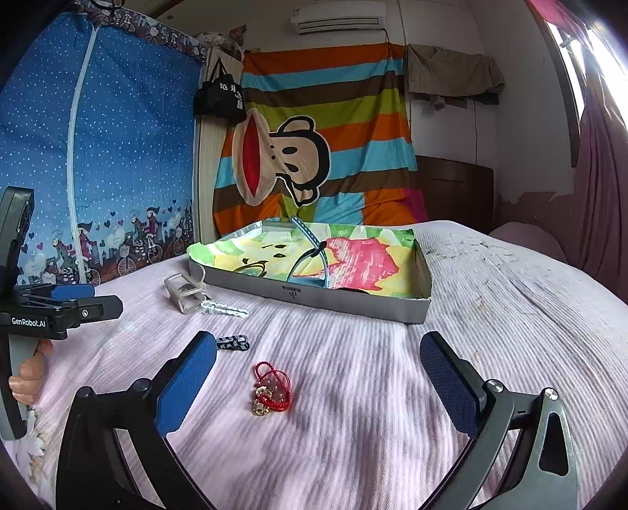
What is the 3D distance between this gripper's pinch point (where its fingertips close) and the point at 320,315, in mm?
140

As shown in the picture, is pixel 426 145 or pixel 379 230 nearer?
pixel 379 230

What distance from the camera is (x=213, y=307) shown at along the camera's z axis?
0.862 feet

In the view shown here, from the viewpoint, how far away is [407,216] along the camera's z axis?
4.110 ft

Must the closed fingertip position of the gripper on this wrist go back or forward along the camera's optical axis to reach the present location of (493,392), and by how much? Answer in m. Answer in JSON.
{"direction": "back", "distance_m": 0.074}

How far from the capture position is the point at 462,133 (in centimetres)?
134.4

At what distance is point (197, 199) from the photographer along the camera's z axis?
1303 millimetres

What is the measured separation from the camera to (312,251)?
0.293 metres

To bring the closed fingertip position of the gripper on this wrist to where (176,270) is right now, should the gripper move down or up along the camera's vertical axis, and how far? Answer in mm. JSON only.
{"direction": "up", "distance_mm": 27}

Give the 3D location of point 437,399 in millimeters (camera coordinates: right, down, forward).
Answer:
(91, 101, 144)

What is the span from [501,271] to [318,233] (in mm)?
363

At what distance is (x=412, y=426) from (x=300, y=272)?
284 millimetres

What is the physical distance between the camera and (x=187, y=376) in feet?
0.250

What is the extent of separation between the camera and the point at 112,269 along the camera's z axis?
704 mm

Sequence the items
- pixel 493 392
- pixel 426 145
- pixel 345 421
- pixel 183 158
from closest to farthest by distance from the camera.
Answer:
pixel 493 392 < pixel 345 421 < pixel 183 158 < pixel 426 145

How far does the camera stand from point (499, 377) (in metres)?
0.139

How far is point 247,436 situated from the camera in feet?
0.430

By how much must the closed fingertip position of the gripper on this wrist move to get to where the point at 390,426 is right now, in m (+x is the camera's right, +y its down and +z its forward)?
(0.050, 0.075, 0.004)

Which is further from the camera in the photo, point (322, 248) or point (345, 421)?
point (322, 248)

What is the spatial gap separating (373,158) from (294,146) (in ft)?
1.760

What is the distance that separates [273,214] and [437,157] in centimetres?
121.4

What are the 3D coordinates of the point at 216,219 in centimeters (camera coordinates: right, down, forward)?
(-64.5, -29.7, 145.8)

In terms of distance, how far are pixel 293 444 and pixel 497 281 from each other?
13.38 inches

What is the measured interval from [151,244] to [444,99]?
206.5cm

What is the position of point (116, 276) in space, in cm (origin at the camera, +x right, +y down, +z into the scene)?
(-80.9, 4.9, 73.2)

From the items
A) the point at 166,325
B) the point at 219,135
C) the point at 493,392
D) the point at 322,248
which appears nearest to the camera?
the point at 493,392
